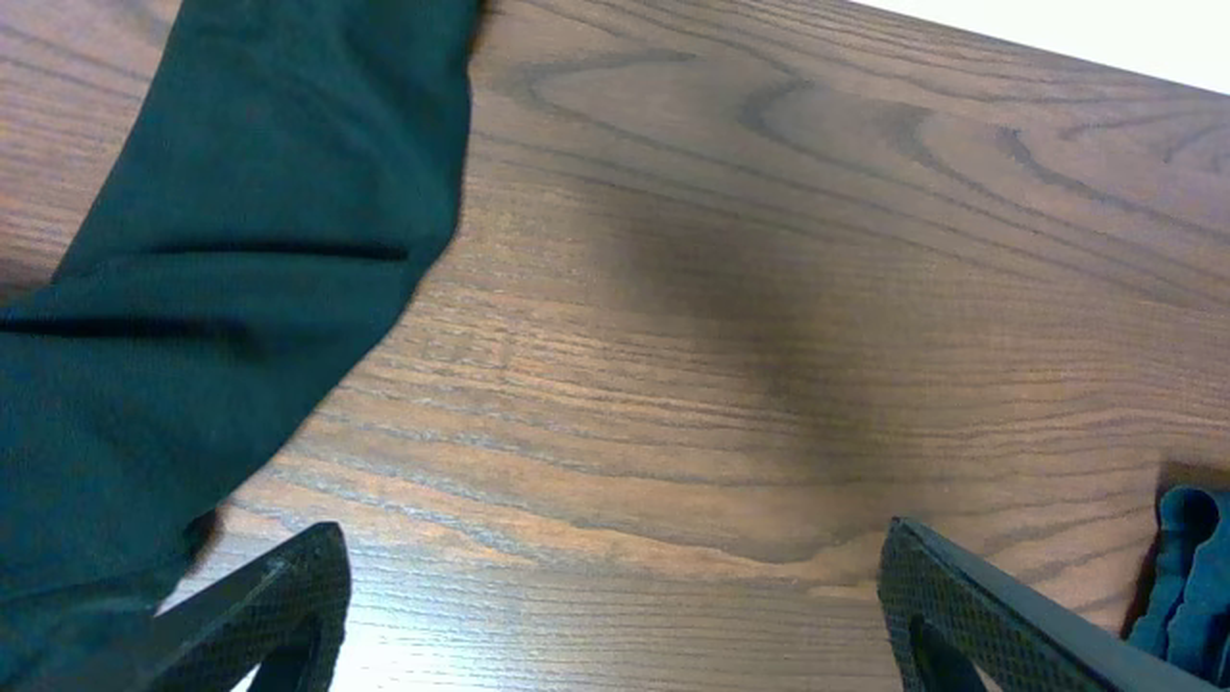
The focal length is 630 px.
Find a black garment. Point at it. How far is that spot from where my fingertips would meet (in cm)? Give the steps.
Where the fingertips would meet: pixel (608, 572), depth ~ 9.5 cm
Black garment: pixel (266, 229), depth ~ 30.1 cm
Ahead = object depth - fingertip depth = 30.1 - 9.5 = 20.6 cm
Right of the fingertips ~ -16.6 cm
Down from the fingertips ~ -9.0 cm
Straight-line distance = sqrt(ahead**2 + right**2 + down**2) = sqrt(20.6**2 + (-16.6)**2 + (-9.0)**2) = 27.9 cm
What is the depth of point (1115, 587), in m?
0.343
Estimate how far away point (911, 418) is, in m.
0.342
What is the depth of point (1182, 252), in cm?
39.4
